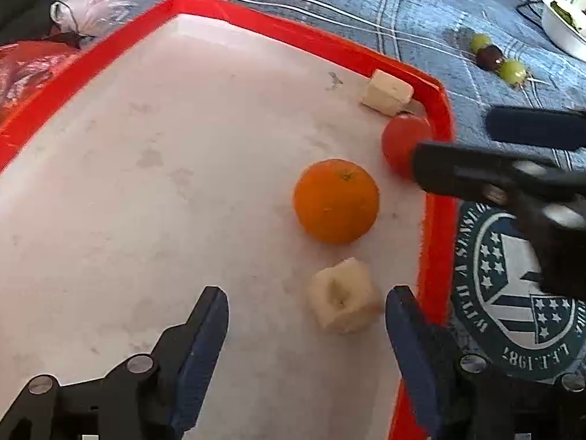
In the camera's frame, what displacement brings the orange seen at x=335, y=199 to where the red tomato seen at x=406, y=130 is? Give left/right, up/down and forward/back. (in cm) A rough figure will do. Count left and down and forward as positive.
-4, -4, 4

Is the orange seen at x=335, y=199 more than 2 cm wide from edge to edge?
Yes.

